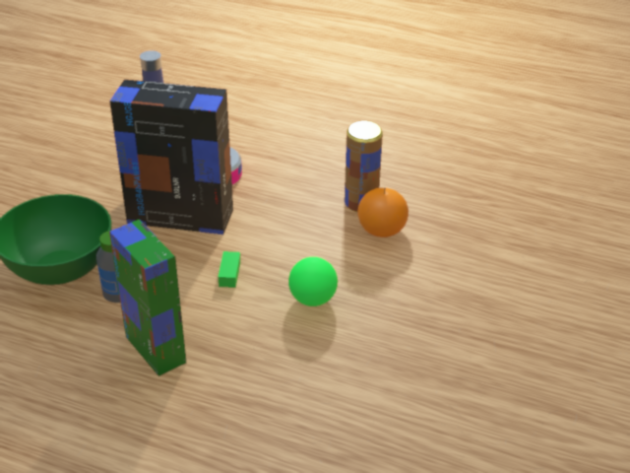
Q: From this vantage point, how far off is the surface at (208, 173)? Round it. Reply in plain English.
A: Approximately 1.4 m.
Q: In three-dimensional space, how far apart are the block located at (229, 269) and the box located at (149, 296)? Round it. Reply in plain English.
A: Roughly 0.2 m.
Q: How far does the block located at (229, 269) lie from the point of view of this shot? Round it. Reply in plain English.
A: Around 1.3 m.
Q: How far is it from the surface at (133, 71) over to the ball located at (313, 281)? Round it. Reply in plain English.
A: 0.7 m or so.
Q: Hey, which is nearer the camera, the box located at (149, 296) or the can located at (361, 162)? Reply in plain English.
A: The box is nearer.
Q: How far apart are the can located at (361, 162) and the surface at (386, 220) in real space, point to point? Round it. Reply in plain English.
A: Around 0.1 m.
Q: Compare the surface at (136, 38) with the ball located at (313, 281): which one is closer to the camera? Reply in plain English.
A: The ball located at (313, 281), I think.
Q: Say how far the surface at (208, 173) is from the surface at (136, 38). Round it. Reply in plain English.
A: Straight line: 0.7 m.
